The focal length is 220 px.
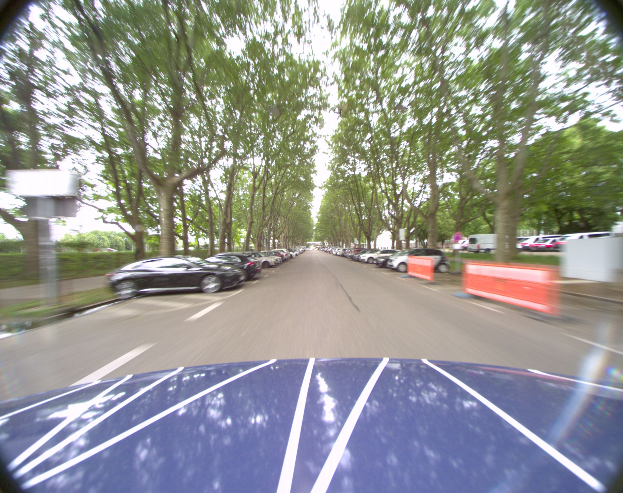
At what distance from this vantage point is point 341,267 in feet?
59.1

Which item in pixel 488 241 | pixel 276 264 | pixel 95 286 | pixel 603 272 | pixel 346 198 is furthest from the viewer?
pixel 346 198

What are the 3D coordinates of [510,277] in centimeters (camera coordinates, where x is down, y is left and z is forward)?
(69, -472, 522)

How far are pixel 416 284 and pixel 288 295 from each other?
5.86m

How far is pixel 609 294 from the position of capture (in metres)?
7.25

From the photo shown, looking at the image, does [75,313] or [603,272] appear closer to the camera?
[75,313]

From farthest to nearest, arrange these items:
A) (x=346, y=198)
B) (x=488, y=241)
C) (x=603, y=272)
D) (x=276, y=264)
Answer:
(x=346, y=198), (x=488, y=241), (x=276, y=264), (x=603, y=272)

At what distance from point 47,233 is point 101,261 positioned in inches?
336

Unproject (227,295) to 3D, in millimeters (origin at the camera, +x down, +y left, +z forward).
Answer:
(1752, 3248, 8341)

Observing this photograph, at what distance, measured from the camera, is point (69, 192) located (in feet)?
21.9

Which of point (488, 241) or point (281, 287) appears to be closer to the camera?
point (281, 287)

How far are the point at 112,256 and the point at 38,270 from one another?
449 inches

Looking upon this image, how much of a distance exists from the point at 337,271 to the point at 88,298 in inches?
475

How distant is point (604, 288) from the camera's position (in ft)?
26.5

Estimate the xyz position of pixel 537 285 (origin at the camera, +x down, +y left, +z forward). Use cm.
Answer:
(78, -475, 463)

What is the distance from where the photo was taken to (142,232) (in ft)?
62.4

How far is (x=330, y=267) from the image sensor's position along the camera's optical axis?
1811 cm

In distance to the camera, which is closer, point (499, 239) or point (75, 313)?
point (75, 313)

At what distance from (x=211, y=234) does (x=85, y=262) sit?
49.3ft

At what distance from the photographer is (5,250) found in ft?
37.4

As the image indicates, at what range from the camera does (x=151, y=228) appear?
108 feet

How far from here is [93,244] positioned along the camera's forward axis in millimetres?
16184

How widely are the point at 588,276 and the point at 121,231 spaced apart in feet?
95.2
